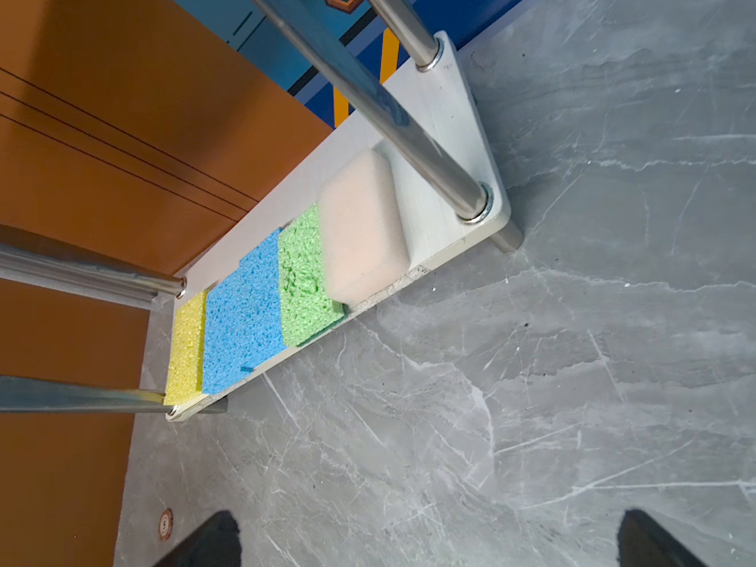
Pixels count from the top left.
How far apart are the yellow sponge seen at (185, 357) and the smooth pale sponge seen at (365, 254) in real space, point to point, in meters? 0.310 m
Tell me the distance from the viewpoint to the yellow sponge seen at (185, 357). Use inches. 18.4 in
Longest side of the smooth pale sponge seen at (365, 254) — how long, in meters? 0.110 m
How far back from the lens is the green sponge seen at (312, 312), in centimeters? 33.3 cm
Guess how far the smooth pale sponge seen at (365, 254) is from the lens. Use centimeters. 30.0 cm
